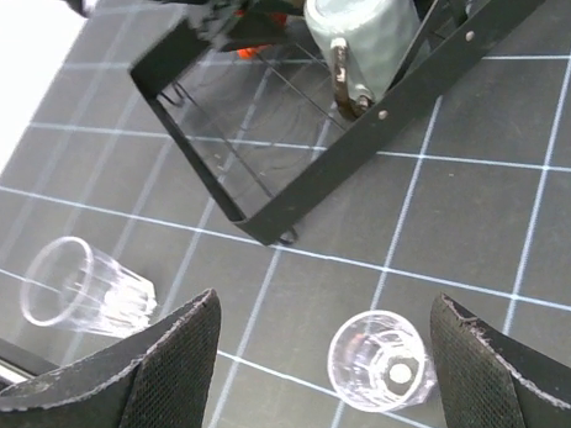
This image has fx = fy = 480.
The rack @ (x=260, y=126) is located 40.9 cm from the end effector's fingertips.
